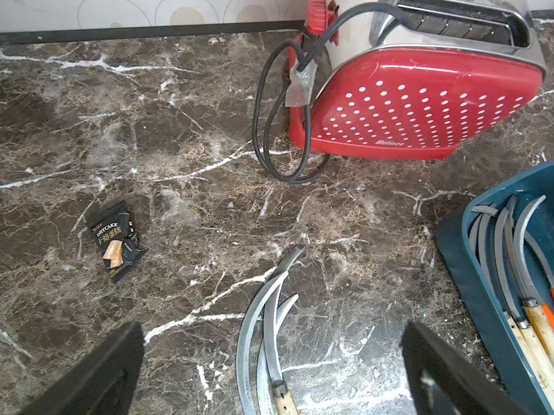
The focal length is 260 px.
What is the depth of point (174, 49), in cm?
41.9
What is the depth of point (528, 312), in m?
0.389
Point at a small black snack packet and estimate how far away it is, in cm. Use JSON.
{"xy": [112, 229], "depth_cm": 32.0}
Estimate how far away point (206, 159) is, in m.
0.384
